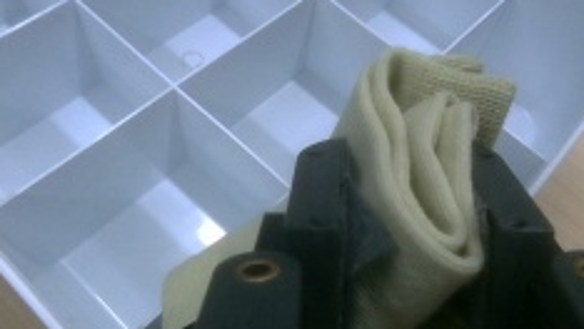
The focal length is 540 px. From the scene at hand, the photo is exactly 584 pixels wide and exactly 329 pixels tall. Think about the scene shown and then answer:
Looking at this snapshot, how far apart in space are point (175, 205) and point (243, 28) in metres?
0.106

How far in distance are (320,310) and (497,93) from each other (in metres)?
0.054

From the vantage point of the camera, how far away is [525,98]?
27.7 centimetres

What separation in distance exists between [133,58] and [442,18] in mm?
166

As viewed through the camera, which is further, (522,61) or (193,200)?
(522,61)

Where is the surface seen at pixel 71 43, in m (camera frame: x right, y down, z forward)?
(-0.094, -0.052, 0.240)

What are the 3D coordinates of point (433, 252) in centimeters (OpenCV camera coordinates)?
(2.0, 1.3, 7.7)

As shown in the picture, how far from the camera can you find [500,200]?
0.080 metres

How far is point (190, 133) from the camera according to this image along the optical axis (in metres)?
0.225

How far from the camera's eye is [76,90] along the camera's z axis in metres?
0.262

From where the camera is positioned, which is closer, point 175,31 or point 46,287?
point 46,287

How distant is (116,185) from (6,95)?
0.206 feet

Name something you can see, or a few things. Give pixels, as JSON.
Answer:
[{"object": "cloth", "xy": [425, 158]}]

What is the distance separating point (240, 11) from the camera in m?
0.293

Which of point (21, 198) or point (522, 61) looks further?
point (522, 61)

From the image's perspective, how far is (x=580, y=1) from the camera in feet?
0.753

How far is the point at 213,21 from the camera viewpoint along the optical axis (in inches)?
11.65

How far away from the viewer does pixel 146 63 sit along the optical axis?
0.701ft
